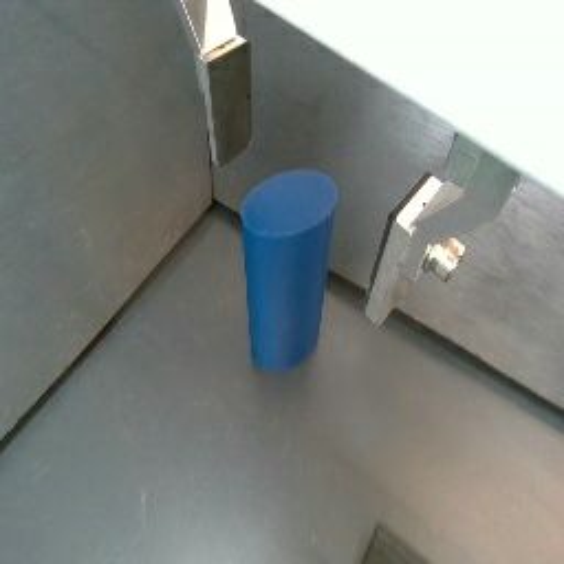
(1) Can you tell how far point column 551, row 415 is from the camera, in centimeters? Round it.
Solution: Approx. 23 cm.
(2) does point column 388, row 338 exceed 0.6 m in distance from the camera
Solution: No.
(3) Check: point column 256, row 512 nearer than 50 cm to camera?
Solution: Yes.
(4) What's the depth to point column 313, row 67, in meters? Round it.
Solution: Approx. 0.27 m.
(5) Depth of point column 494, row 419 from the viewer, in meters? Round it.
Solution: Approx. 0.23 m.
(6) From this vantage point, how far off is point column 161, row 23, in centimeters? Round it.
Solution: Approx. 29 cm.
